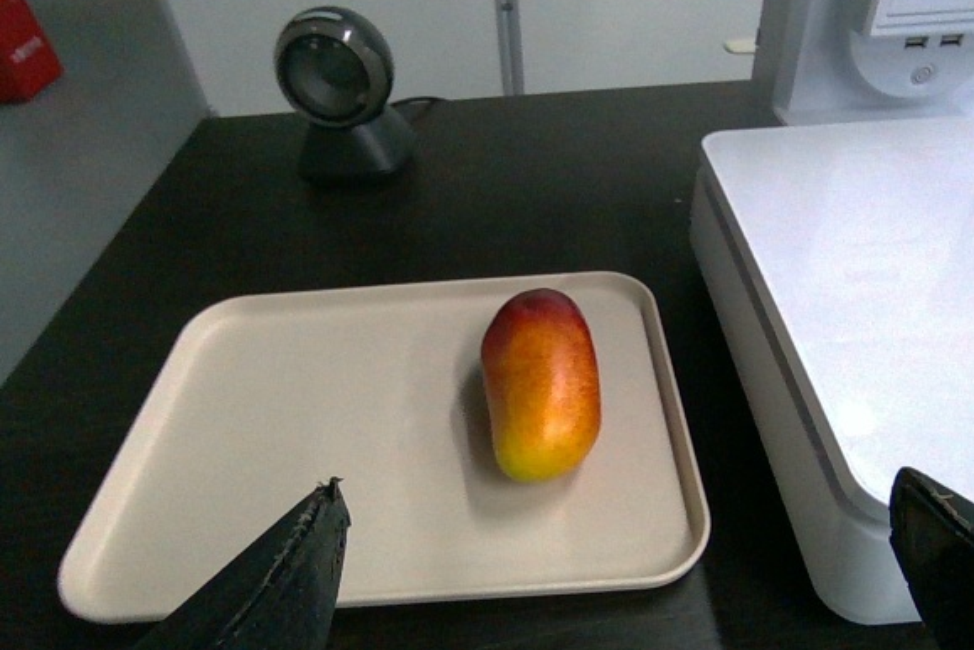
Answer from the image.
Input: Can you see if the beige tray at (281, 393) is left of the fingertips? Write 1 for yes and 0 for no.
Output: 1
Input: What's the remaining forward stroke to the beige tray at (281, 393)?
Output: 0.253 m
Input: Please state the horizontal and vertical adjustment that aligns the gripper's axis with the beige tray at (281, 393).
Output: 0.168 m to the left / 0.159 m down
